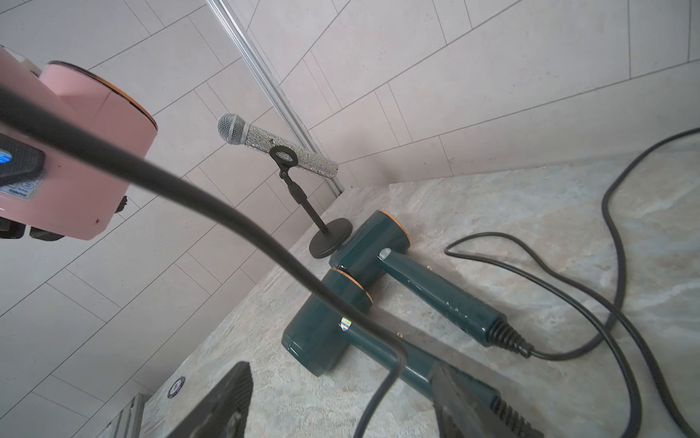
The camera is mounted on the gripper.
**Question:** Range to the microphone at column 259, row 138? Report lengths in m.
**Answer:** 0.462 meters

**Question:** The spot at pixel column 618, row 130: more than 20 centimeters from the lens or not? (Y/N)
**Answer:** Y

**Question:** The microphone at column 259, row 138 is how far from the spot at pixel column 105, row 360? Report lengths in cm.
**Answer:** 59.5 centimeters

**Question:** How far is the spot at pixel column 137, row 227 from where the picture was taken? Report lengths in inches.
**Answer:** 23.0 inches

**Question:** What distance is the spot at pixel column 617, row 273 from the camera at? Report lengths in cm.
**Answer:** 21.2 centimeters

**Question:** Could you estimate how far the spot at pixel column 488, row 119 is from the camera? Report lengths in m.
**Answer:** 0.394 meters

